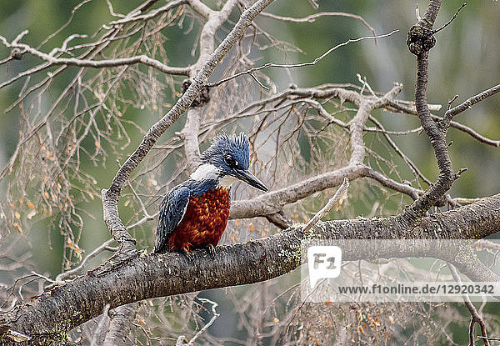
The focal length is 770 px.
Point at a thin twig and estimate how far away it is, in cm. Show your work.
Pixel: (297, 65)
Edge pixels: (206, 85), (397, 30)
Apparent size = sqrt((397 - 206)**2 + (85 - 30)**2) = 199 px
Physical size ~ 44.5 cm
Depth = focal length * physical size / apparent size = 770 * 44.5 / 199 = 172.2 cm
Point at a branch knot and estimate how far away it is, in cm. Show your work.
Pixel: (421, 37)
Edge pixels: (415, 54), (426, 20)
Apparent size = sqrt((426 - 415)**2 + (54 - 20)**2) = 36 px
Physical size ~ 8.0 cm
Depth = focal length * physical size / apparent size = 770 * 8.0 / 36 = 171.1 cm
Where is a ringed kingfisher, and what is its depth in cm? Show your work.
Pixel: (204, 198)
Edge pixels: (162, 253), (246, 136)
Apparent size = sqrt((246 - 162)**2 + (253 - 136)**2) = 144 px
Physical size ~ 33.5 cm
Depth = focal length * physical size / apparent size = 770 * 33.5 / 144 = 179.1 cm
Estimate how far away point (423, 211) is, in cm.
181.1
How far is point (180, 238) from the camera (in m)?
1.773
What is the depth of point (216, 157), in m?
1.789
